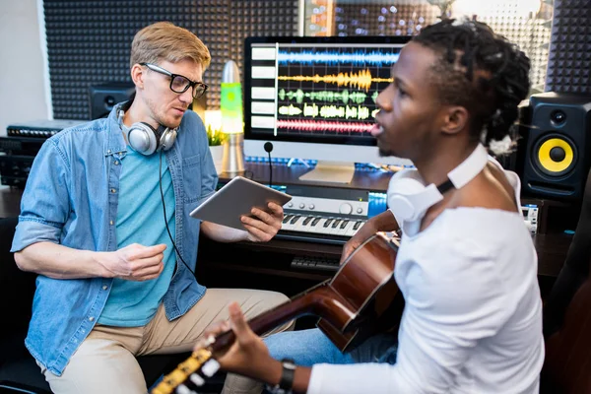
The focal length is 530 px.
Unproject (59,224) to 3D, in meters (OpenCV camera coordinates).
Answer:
(-0.69, 0.08, 1.54)

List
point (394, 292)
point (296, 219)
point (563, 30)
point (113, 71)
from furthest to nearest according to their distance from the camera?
point (113, 71) → point (563, 30) → point (296, 219) → point (394, 292)

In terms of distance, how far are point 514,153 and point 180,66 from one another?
127 centimetres

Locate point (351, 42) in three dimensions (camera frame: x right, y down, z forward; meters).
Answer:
(0.22, -0.61, 2.08)

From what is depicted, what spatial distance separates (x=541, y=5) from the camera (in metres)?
2.38

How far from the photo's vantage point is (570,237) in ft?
6.31

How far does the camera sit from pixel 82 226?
1.56 meters

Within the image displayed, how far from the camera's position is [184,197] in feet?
5.72

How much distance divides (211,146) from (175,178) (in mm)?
586

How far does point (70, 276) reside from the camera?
58.9 inches

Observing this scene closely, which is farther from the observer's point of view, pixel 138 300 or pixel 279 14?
pixel 279 14

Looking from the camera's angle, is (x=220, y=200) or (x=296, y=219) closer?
(x=220, y=200)

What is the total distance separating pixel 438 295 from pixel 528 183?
1.26 m

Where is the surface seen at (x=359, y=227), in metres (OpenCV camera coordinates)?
(0.23, 0.11, 1.88)

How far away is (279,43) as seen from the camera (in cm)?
217

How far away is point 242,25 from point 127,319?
5.58ft

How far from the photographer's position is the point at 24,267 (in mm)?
1509

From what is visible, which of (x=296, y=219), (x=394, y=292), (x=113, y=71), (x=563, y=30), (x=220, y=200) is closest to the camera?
(x=394, y=292)

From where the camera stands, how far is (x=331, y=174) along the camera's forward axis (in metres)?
2.18

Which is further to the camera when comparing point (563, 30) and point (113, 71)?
point (113, 71)

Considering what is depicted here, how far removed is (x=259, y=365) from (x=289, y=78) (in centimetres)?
146

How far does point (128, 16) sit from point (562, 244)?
93.1 inches

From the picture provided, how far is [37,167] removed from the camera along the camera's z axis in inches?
59.9
